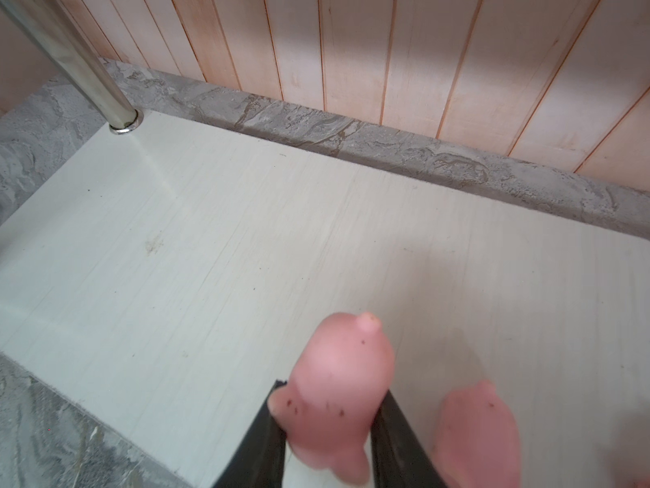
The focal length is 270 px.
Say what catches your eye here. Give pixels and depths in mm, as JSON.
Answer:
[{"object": "neighbour pig", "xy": [478, 431], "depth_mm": 106}, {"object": "held pig", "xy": [337, 393], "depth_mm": 72}]

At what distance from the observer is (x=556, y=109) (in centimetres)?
24.8

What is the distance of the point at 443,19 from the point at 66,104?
528 millimetres

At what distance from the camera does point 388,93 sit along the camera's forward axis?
316 millimetres

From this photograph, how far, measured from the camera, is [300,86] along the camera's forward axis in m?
0.367

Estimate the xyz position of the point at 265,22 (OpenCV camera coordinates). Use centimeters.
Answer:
(-7.0, -24.6, 32.5)

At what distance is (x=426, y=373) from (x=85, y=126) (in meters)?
0.508

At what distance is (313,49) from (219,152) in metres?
0.182

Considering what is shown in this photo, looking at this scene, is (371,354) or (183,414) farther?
(183,414)

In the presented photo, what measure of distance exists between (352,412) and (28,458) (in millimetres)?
280

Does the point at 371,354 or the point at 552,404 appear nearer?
the point at 371,354

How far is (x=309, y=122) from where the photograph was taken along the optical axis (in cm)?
33.8

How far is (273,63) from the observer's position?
360 mm

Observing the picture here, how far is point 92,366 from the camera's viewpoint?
0.164 m

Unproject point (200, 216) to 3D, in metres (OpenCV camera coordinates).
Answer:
(-0.092, -0.019, 0.206)

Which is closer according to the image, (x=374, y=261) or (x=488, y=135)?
(x=374, y=261)

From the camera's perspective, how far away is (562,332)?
14.2 cm

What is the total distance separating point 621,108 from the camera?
22.5 cm
